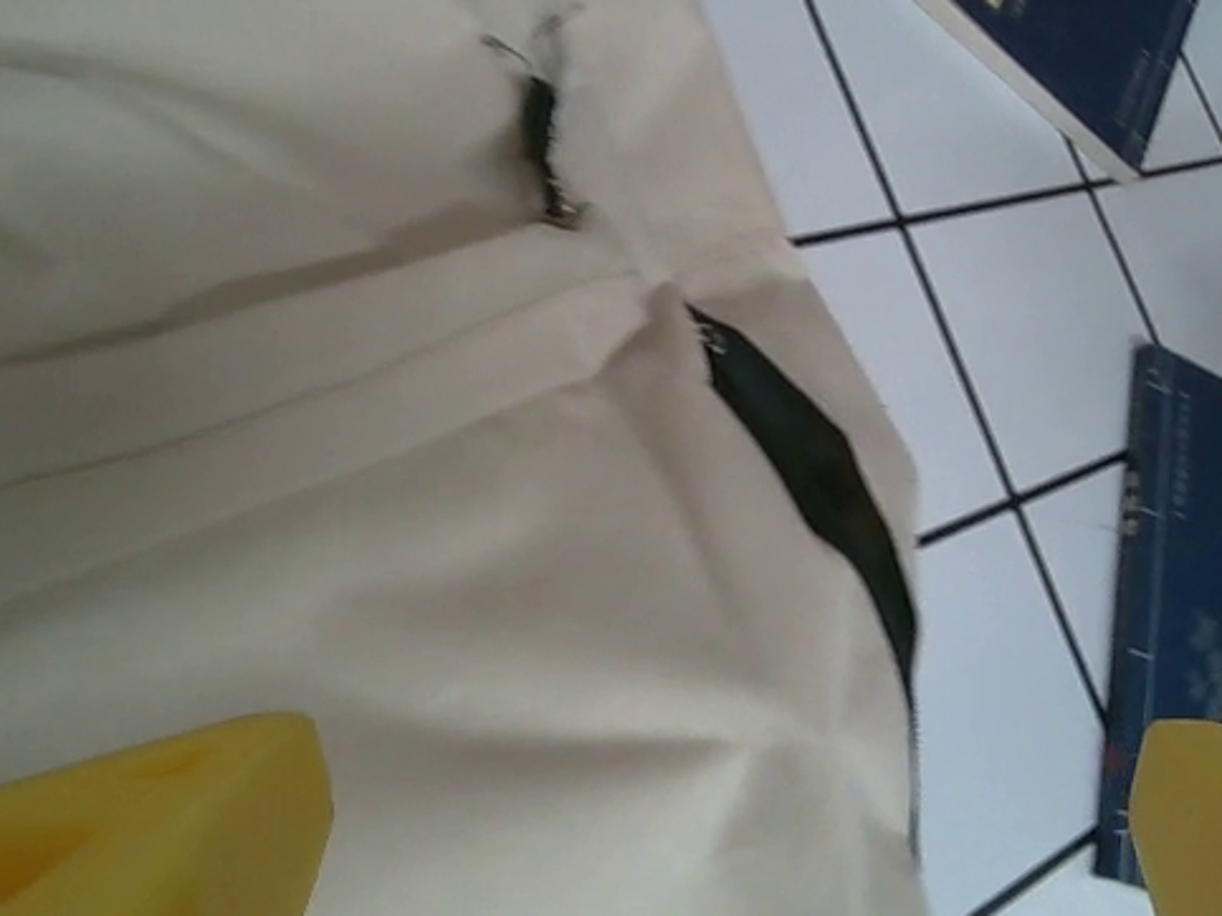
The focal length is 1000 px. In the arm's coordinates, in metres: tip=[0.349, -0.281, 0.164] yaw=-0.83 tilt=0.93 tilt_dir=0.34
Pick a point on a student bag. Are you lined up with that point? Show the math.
Student bag: pixel (294, 421)
Going straight down, the gripper lands at: (460, 774)
Error right in the image ≈ -0.036 m
Error up in the image ≈ 0.066 m
Image right, in the arm's axes = (cos(yaw), sin(yaw)) = (cos(-0.83), sin(-0.83)) = (0.675, -0.738)
Image up, in the arm's axes = (-sin(yaw), cos(yaw)) = (0.738, 0.675)
Move = error right × image right + error up × image up = -0.036 × (0.675, -0.738) + 0.066 × (0.738, 0.675) = (0.024, 0.071) m
Goal = tip + move = (0.349, -0.281) + (0.024, 0.071) = (0.373, -0.210) m
Length of the move = √(0.024² + 0.071²) = 0.075 m
Lined up (within 0.02 m)? 0.075 ≥ 0.02, so no
